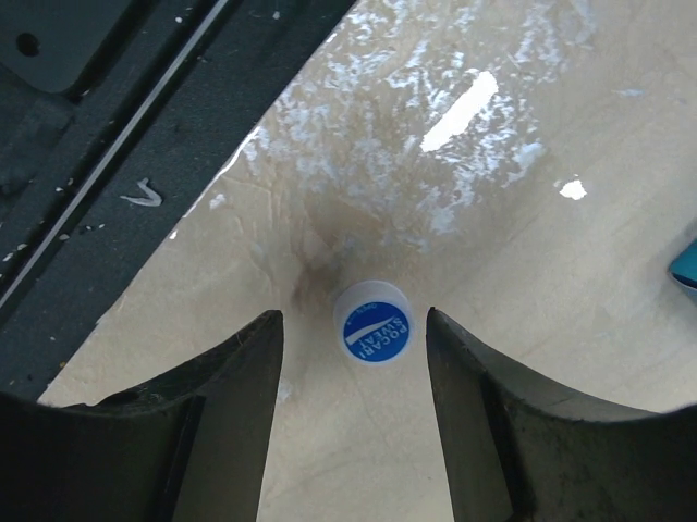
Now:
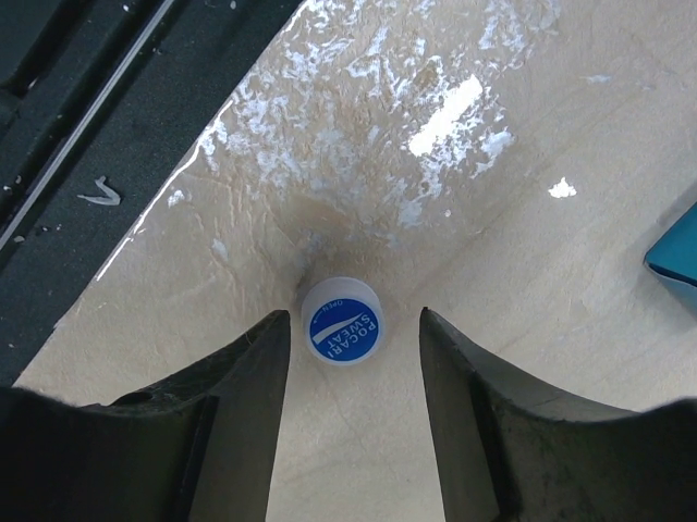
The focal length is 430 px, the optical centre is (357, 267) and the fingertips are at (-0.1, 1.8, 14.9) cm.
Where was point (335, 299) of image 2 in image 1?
[369, 303]
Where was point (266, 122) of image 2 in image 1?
[307, 130]
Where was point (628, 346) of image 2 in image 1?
[649, 353]
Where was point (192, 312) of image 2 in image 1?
[229, 311]
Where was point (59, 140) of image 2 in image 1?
[108, 144]
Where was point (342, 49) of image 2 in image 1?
[383, 61]
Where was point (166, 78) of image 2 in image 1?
[209, 85]
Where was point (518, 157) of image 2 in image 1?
[549, 167]
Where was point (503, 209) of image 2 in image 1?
[532, 217]
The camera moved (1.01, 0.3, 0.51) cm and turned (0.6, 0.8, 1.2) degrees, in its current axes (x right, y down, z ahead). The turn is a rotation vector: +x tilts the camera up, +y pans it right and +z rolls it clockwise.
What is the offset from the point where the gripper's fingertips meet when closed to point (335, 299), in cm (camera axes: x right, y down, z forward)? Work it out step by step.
Match in image 1: (369, 303)
Lens distortion: small
With the camera's turn undone = (369, 303) rotated by (-0.6, -0.8, -1.2) degrees = (364, 307)
Shift in x = 364 - 335 = 29 px
Pixels from centre = 364 - 357 = 7 px
Depth = (focal length * move right - pixels from centre * move ahead) / shift = (430 * 1.01 - 7 * 0.51) / 29 = (434.3 - 3.57) / 29 = 430.73 / 29 = 14.9 cm
Right of the camera = (x - centre x) * depth / focal length = (335 - 357) * 14.9 / 430 = -0.8 cm
Down from the camera = (y - centre y) * depth / focal length = (299 - 267) * 14.9 / 430 = 1.1 cm
Offset = (right, down, depth) - fingertips = (-0.8, 1.1, 14.9) - (-0.1, 1.8, 14.9) = (-0.7, -0.7, 0.0) cm
Between the fingers? yes
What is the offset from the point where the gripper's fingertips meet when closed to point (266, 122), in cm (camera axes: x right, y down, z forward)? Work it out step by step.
Match in image 1: (307, 130)
Lens distortion: small
With the camera's turn undone = (307, 130) rotated by (-0.6, -0.8, -1.2) degrees = (298, 136)
Shift in x = 298 - 266 = 32 px
Pixels from centre = 298 - 357 = -59 px
Depth = (focal length * move right - pixels from centre * move ahead) / shift = (430 * 1.01 - (-59) * 0.51) / 32 = (434.3 - (-30.09)) / 32 = 464.39 / 32 = 14.5 cm
Right of the camera = (x - centre x) * depth / focal length = (266 - 357) * 14.5 / 430 = -3.1 cm
Down from the camera = (y - centre y) * depth / focal length = (122 - 267) * 14.5 / 430 = -4.9 cm
Offset = (right, down, depth) - fingertips = (-3.1, -4.9, 14.5) - (-0.1, 1.8, 14.9) = (-3.0, -6.7, -0.4) cm
Between the fingers? no
